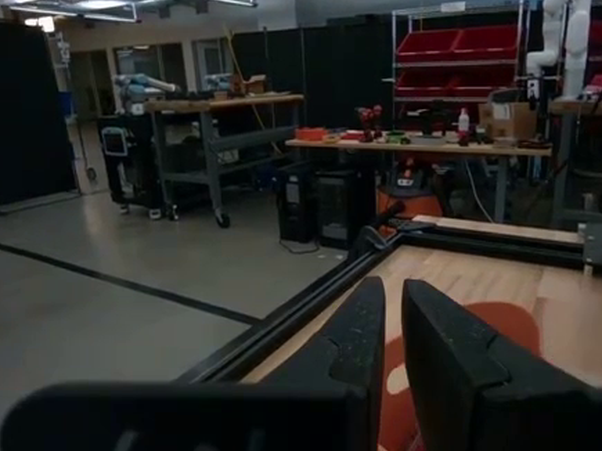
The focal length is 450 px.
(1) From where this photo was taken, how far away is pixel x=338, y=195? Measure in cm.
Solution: Maybe 282.2 cm.
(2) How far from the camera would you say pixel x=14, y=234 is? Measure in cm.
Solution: Maybe 356.6 cm.
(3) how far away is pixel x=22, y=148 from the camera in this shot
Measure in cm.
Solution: About 399.5 cm.
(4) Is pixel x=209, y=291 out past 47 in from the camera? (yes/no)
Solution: yes
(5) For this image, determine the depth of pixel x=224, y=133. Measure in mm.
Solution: Depth: 3749 mm.
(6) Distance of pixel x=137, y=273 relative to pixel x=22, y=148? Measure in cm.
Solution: It's about 204.8 cm.
